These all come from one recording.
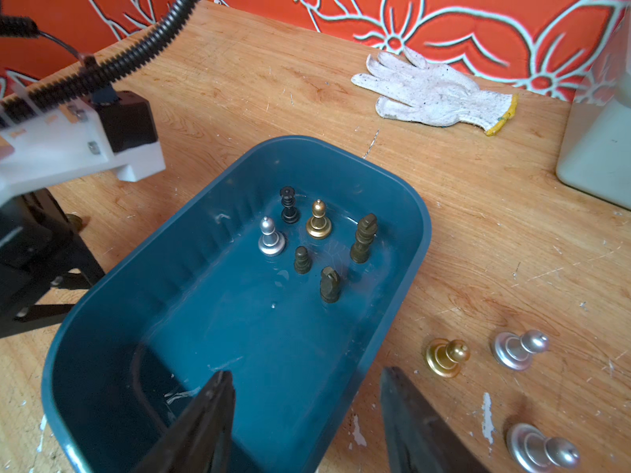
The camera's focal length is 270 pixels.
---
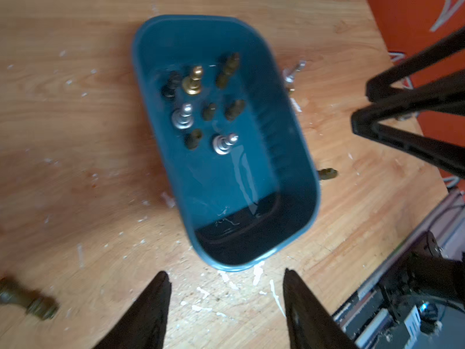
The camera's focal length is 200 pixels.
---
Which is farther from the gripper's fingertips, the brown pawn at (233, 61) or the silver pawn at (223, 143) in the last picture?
The brown pawn.
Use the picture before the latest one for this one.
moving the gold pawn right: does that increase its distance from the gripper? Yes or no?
Yes.
